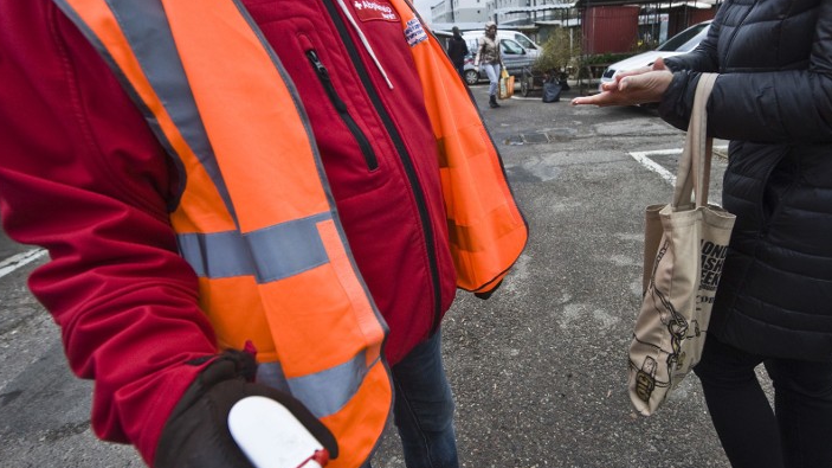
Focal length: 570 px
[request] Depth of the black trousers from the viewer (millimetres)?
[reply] In camera coordinates, the black trousers have a depth of 1018 mm.
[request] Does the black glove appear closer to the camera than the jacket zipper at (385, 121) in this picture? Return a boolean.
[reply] True
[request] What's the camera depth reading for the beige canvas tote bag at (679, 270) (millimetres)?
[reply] From the look of it, the beige canvas tote bag at (679, 270) is 897 mm from the camera.
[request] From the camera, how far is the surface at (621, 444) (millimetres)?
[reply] Looking through the camera, the surface at (621, 444) is about 1452 mm away.
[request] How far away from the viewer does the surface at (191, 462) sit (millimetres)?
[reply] The z-distance from the camera to the surface at (191, 462) is 544 mm.
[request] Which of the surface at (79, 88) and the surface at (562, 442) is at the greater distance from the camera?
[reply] Ranking the surface at (79, 88) and the surface at (562, 442) by depth, the farther comes out as the surface at (562, 442).
